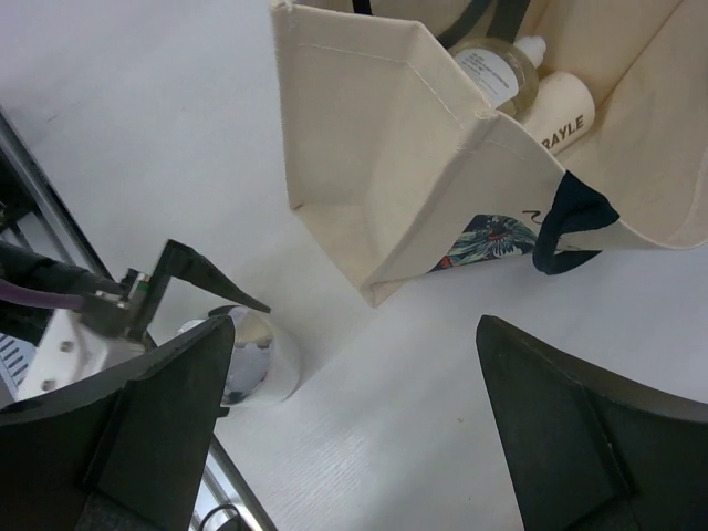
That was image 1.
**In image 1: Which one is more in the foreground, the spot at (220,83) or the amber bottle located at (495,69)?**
Going with the amber bottle located at (495,69).

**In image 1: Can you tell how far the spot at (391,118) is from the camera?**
Around 10.9 in.

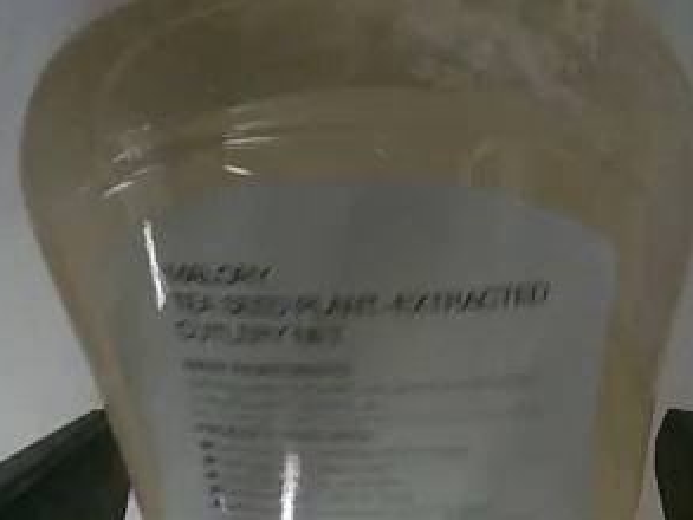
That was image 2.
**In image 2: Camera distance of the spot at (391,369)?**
Close to 4.5 in.

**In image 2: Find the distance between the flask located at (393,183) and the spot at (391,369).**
They're about 0.9 in apart.

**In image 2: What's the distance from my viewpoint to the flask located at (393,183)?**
It's 4.2 in away.

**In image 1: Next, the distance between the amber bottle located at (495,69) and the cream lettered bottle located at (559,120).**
~3.5 in

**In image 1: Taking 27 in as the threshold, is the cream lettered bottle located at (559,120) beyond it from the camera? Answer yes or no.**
no

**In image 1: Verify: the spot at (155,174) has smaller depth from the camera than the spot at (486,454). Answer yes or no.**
no

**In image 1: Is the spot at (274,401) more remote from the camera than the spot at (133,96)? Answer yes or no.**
no

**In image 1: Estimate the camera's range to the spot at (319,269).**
Roughly 17.7 in.

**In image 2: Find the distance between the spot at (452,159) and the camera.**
Estimated at 4.3 in.

